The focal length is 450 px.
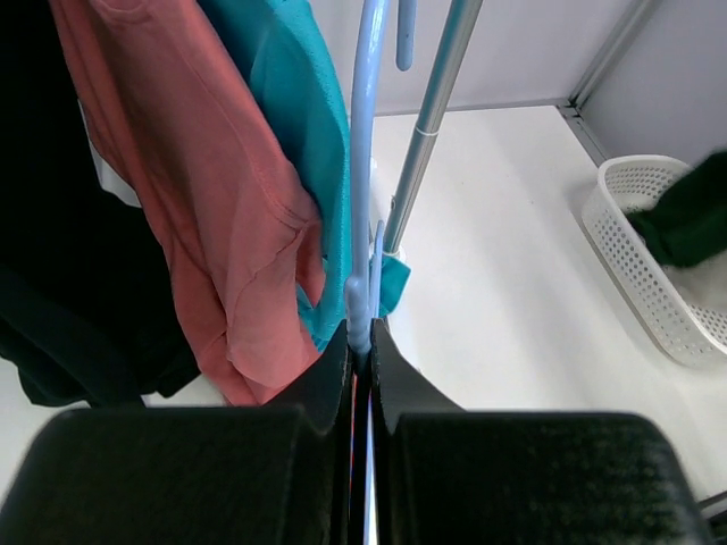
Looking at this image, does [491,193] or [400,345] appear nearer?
[400,345]

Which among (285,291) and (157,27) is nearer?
(157,27)

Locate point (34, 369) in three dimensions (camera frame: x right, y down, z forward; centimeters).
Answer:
(-25.8, 7.3, 34.1)

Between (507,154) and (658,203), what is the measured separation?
25.6cm

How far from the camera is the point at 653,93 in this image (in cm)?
81.1

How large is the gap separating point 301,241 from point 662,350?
0.624 meters

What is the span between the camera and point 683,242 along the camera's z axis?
2.085 feet

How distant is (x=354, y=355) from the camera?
0.114 meters

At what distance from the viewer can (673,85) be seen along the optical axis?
0.777 meters

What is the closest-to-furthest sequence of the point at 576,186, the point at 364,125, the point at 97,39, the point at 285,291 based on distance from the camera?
1. the point at 364,125
2. the point at 285,291
3. the point at 97,39
4. the point at 576,186

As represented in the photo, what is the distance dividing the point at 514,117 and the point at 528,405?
57.1 centimetres

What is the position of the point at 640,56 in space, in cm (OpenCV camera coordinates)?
(50.9, -41.1, 82.0)

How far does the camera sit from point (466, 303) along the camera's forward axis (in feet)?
2.064

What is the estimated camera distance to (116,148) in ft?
1.579

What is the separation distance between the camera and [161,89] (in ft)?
0.949

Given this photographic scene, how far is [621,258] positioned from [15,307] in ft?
2.328

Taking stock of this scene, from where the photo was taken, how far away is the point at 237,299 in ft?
0.991
